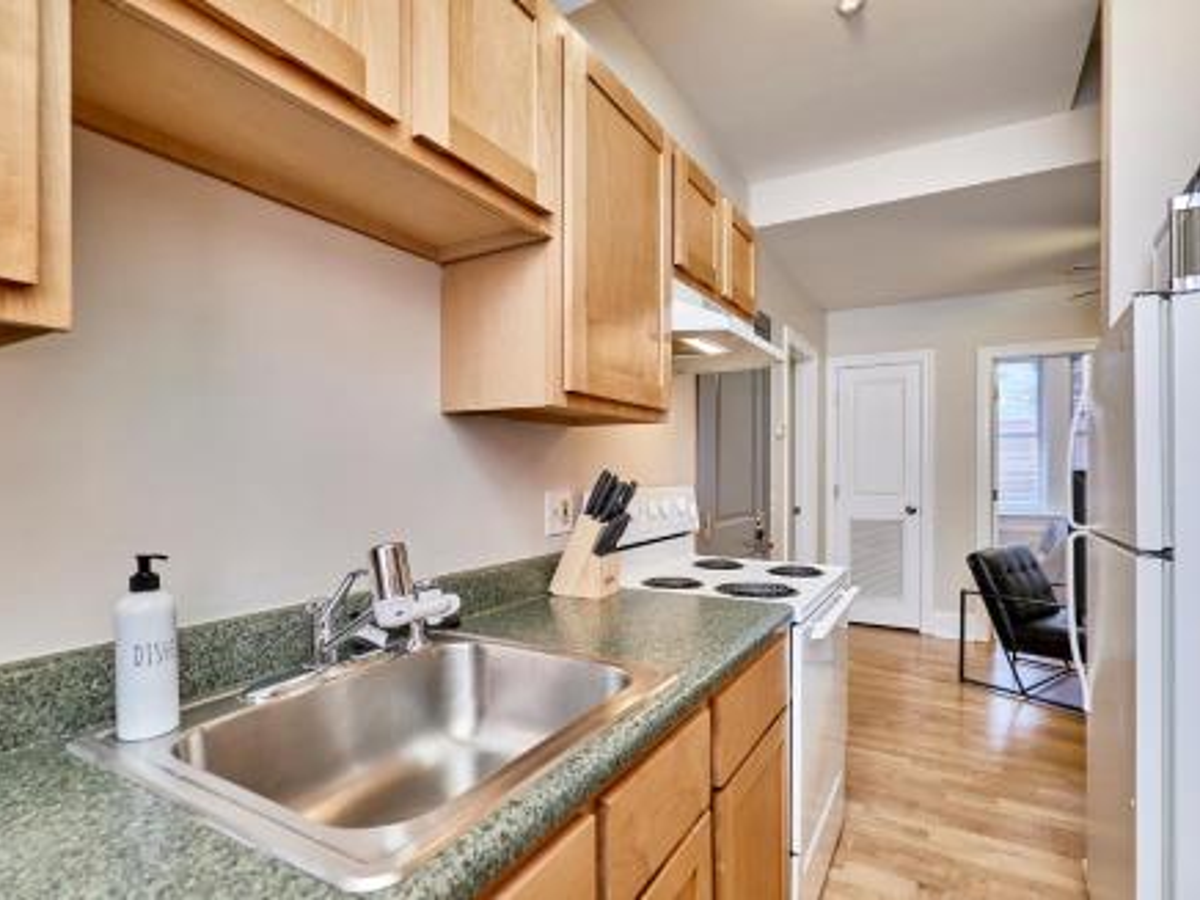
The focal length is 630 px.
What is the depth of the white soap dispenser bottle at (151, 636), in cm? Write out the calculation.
Endpoints: (143, 552), (148, 740)
Physical size ≈ 22.7 cm
Size in the image = √((148 − 143)² + (740 − 552)²) = 188 px
Depth = focal length × physical size / size in the image = 630 × 22.7 / 188 = 76.1 cm
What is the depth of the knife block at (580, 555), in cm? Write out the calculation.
Endpoints: (585, 515), (585, 600)
Physical size ≈ 21.4 cm
Size in the image = 600 − 515 = 85 px
Depth = focal length × physical size / size in the image = 630 × 21.4 / 85 = 158.6 cm
